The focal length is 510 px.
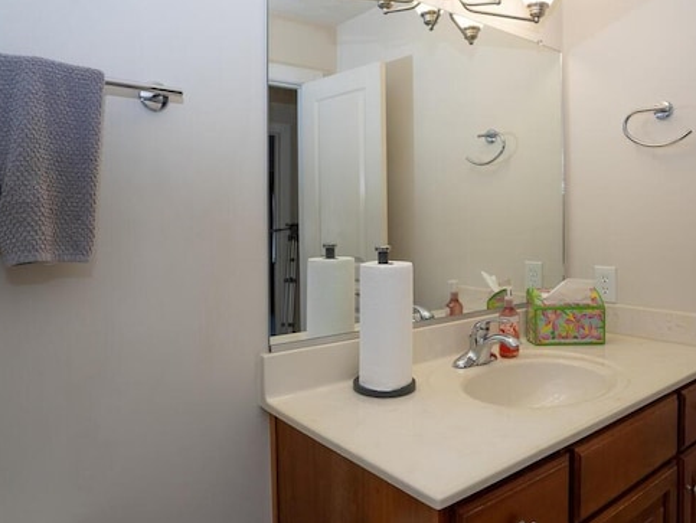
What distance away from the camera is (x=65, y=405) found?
0.97 m

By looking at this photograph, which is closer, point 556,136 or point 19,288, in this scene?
point 19,288

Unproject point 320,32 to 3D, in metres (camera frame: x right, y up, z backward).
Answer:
(-0.07, 0.56, -1.23)

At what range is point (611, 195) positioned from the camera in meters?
1.66

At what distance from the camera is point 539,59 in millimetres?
1743

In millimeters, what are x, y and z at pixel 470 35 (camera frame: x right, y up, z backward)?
(388, 714, -1559)

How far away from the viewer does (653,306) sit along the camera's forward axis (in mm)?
1576

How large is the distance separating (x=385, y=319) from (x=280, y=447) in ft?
1.23

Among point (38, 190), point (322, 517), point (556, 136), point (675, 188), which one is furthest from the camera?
point (556, 136)

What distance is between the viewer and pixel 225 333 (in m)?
1.12

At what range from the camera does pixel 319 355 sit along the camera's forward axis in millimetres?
1204

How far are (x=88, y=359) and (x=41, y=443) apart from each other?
0.51 ft

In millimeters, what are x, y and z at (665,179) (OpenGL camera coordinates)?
(985, 255, -1517)

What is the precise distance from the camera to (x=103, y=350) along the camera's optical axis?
100 centimetres

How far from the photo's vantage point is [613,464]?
102 cm

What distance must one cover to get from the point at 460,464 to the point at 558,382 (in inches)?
28.0

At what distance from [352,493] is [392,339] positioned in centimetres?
31

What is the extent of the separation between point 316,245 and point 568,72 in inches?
47.4

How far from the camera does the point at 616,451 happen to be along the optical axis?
40.3 inches

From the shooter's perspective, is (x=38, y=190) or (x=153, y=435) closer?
(x=38, y=190)

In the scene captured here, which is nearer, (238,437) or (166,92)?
(166,92)

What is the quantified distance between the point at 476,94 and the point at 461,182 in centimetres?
30

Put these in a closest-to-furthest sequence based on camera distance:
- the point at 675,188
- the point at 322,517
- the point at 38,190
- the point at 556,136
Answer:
the point at 38,190 → the point at 322,517 → the point at 675,188 → the point at 556,136
